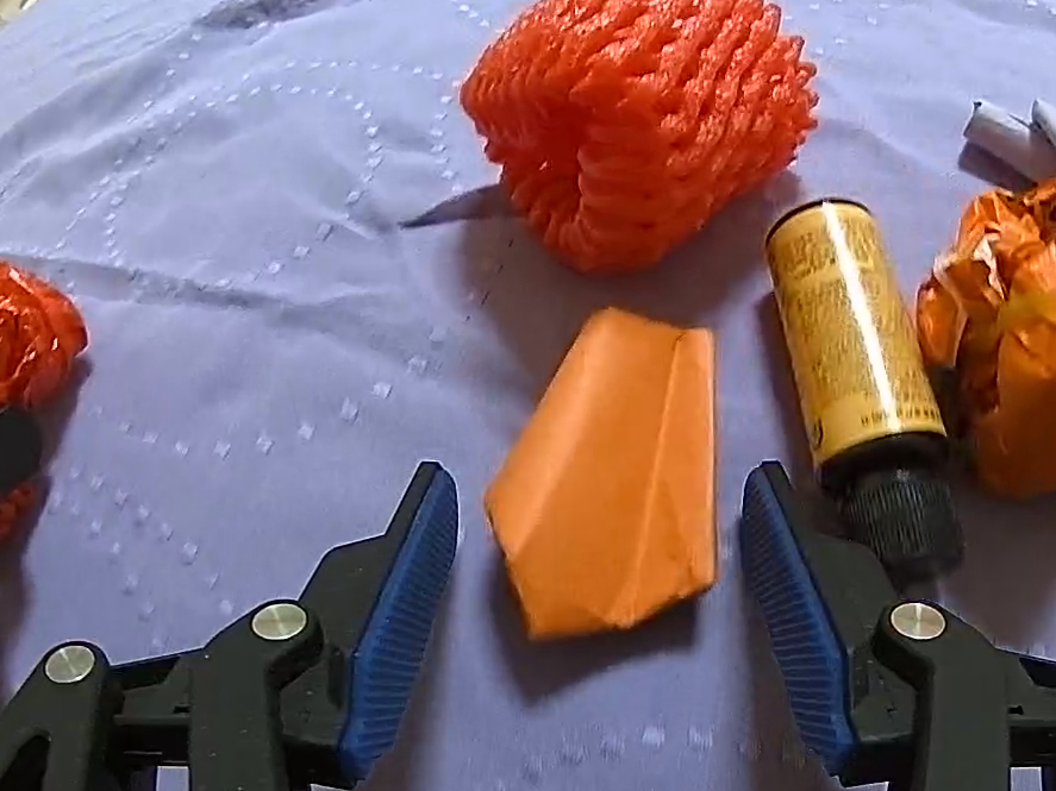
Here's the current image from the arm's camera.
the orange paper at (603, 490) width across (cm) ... 3.5
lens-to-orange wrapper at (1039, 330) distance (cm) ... 9.3
